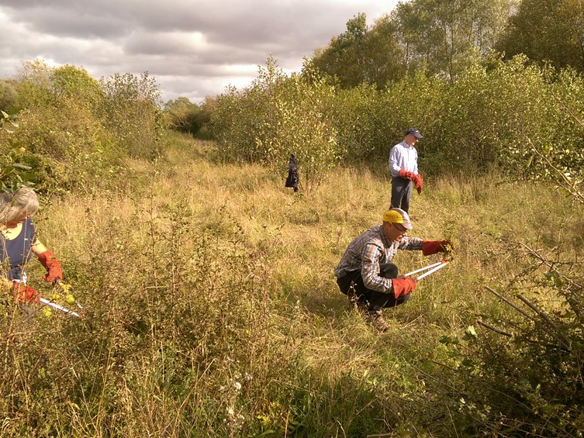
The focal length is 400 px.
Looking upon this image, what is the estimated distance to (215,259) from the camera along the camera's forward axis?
9.85 ft

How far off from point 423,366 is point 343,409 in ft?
2.58

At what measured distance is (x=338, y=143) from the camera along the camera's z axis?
12.9 m

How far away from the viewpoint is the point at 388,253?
378 cm

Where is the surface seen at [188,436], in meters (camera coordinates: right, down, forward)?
(-0.54, 1.13, 2.07)

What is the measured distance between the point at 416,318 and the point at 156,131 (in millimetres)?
12203

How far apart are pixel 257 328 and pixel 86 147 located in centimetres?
778

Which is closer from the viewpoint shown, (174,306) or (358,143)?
(174,306)

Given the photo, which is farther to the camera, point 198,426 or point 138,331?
point 138,331

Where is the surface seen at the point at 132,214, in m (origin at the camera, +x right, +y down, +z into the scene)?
(-2.51, -0.07, 6.19)

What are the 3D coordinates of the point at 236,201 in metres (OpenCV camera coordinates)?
(-1.12, -0.36, 8.06)

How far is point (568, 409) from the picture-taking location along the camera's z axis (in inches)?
66.0

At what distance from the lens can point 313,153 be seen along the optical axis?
9.03m

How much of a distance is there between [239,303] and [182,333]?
0.43 meters

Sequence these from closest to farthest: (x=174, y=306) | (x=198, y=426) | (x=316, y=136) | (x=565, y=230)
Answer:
(x=198, y=426) → (x=174, y=306) → (x=565, y=230) → (x=316, y=136)

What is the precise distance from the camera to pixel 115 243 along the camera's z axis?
319 centimetres

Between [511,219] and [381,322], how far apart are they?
4239 millimetres

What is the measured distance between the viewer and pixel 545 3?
672 inches

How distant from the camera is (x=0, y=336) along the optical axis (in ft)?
6.91

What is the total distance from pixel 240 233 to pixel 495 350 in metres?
4.56

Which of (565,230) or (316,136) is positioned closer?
(565,230)

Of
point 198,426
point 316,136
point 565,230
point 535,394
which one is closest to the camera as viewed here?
point 535,394

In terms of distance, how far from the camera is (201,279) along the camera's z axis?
2880mm
